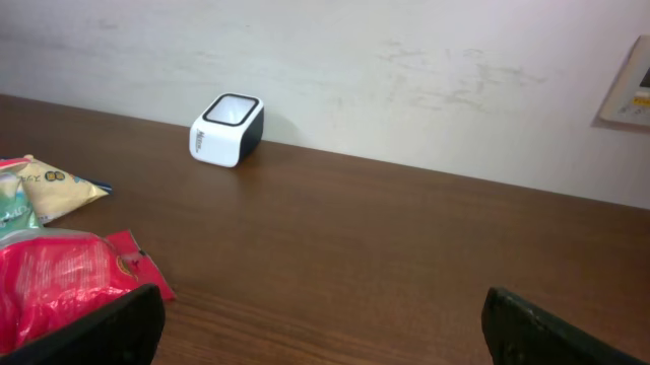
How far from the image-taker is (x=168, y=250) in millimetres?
355

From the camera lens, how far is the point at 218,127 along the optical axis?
0.524 metres

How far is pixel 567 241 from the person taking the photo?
18.06 inches

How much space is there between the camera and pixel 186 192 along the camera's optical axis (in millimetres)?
462

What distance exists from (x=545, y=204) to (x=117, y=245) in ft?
2.067

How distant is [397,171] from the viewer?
23.56 inches

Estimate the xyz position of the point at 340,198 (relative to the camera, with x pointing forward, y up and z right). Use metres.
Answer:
(0.493, -0.025, 0.028)

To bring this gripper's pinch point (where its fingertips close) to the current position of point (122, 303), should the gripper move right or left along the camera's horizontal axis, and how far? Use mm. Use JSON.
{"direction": "left", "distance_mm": 47}

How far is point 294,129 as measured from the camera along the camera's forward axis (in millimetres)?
639

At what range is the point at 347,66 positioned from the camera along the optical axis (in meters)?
0.568

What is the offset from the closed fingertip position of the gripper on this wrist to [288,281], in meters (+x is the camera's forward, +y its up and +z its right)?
(0.240, -0.067, -0.033)

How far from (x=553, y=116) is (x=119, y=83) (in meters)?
0.811

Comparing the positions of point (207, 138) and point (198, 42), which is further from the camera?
point (198, 42)

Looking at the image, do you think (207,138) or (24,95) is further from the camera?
(24,95)

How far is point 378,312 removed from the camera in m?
0.312

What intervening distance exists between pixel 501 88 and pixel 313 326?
0.477 meters

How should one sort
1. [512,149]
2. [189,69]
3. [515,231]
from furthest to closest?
[189,69], [512,149], [515,231]

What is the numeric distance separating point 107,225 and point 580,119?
2.312 ft

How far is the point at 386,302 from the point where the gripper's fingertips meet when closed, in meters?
0.253

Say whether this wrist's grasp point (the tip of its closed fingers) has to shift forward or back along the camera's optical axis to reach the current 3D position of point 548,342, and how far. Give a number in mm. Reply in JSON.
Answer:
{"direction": "back", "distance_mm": 27}

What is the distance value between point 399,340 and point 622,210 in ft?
1.758

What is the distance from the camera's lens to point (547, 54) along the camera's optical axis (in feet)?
1.635

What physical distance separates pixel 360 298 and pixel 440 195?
11.00 inches

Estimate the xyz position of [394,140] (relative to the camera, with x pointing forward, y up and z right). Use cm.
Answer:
(61.0, 7.6, 13.4)

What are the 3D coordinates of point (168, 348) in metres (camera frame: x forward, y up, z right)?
(0.258, -0.132, -0.122)

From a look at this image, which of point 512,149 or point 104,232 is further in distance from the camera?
point 512,149

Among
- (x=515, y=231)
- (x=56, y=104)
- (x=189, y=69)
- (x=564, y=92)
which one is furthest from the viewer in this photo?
(x=56, y=104)
